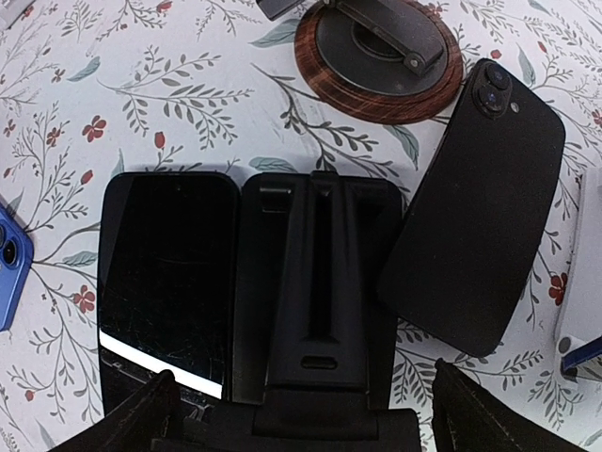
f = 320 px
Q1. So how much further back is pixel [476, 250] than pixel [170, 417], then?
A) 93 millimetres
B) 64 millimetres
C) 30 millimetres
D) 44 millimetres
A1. D)

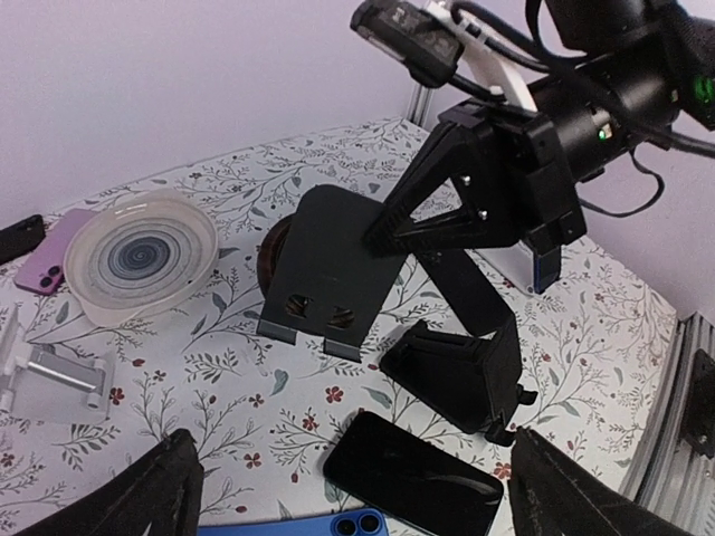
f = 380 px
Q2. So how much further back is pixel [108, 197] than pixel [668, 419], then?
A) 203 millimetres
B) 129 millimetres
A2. B)

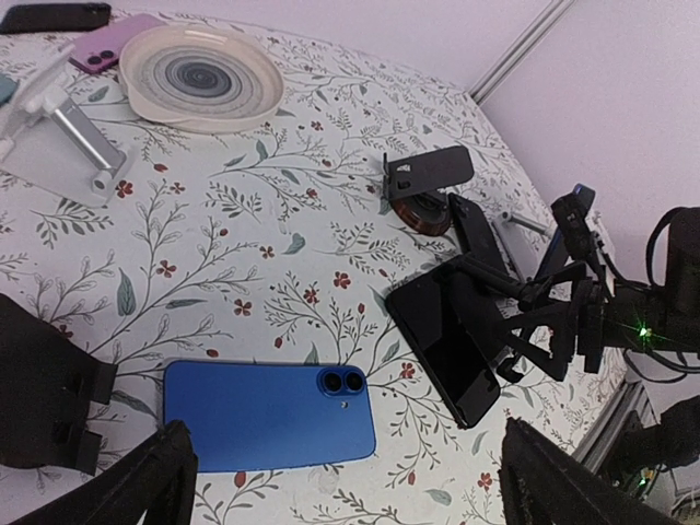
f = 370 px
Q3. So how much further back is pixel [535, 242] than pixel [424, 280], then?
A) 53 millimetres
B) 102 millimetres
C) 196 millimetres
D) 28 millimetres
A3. C)

